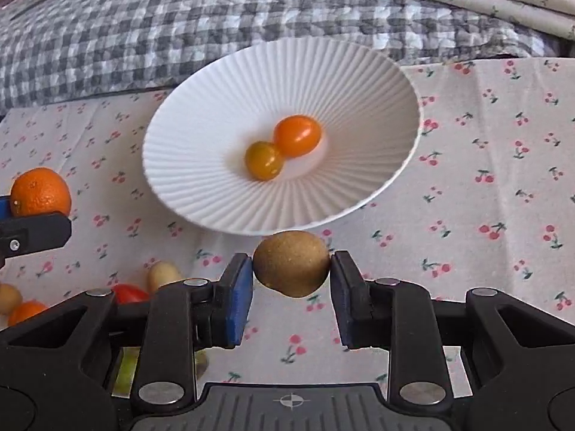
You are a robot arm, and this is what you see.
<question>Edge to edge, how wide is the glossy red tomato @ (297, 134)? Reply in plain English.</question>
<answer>To fit around the glossy red tomato @ (297, 134), the fingers should spread 1.5 inches.</answer>
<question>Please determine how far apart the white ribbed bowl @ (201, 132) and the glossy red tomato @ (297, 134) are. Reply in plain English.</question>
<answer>The glossy red tomato @ (297, 134) lies at a distance from the white ribbed bowl @ (201, 132) of about 3.4 inches.</answer>
